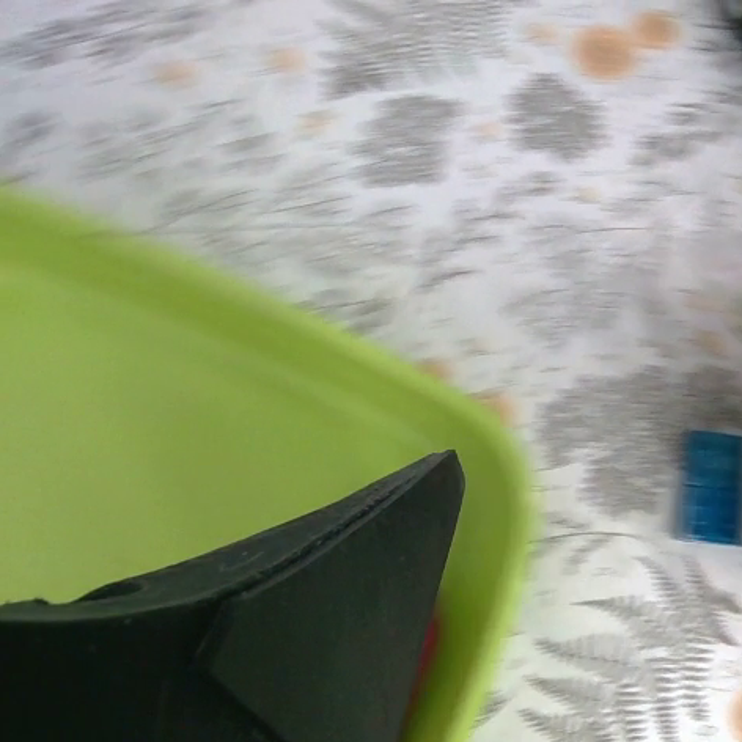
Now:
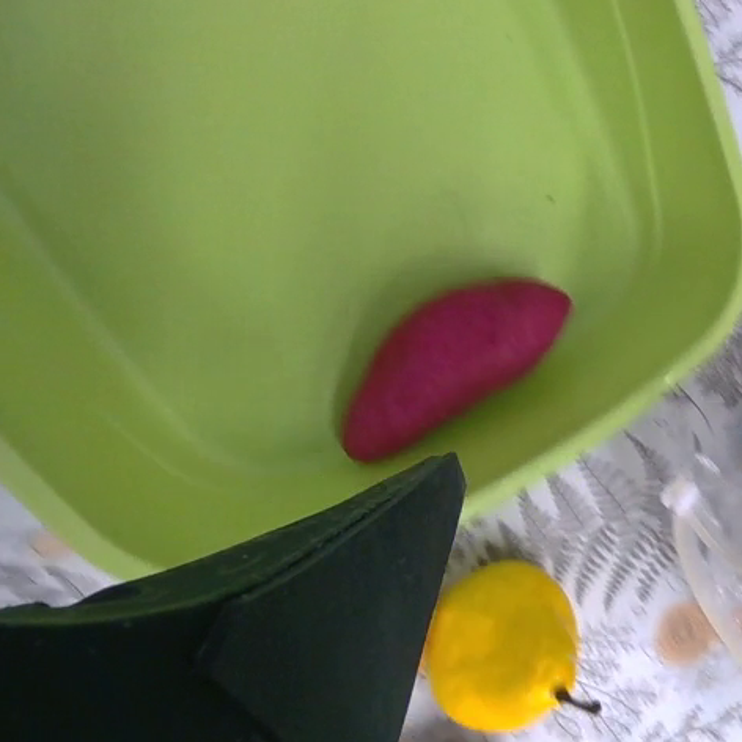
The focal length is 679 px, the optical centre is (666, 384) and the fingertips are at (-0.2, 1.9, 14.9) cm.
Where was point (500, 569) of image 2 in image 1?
out of view
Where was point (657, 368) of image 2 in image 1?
[503, 557]
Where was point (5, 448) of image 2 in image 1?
out of view
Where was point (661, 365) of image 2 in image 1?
[504, 553]
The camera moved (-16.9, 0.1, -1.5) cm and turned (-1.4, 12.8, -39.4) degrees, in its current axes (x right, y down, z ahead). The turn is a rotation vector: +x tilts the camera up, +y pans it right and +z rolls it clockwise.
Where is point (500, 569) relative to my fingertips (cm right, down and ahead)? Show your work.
Match in image 1: out of view, so can't triangulate
Estimated depth ~ 31.9 cm
Right of the camera = (x - centre x) * depth / focal length = (500 - 666) * 31.9 / 679 = -7.8 cm
Down from the camera = (y - centre y) * depth / focal length = (569 - 384) * 31.9 / 679 = 8.7 cm
Offset = (right, down, depth) - fingertips = (-7.8, 8.7, 31.9) - (-0.2, 1.9, 14.9) = (-7.6, 6.8, 17.0) cm
Between the fingers? no
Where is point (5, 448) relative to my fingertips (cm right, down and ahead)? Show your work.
Match in image 1: out of view, so can't triangulate
Estimated depth ~ 19.3 cm
Right of the camera ~ -19.1 cm
Down from the camera ~ 1.9 cm
Offset = (right, down, depth) - fingertips = (-19.1, 1.9, 19.3) - (-0.2, 1.9, 14.9) = (-18.9, 0.0, 4.4) cm
Between the fingers? no
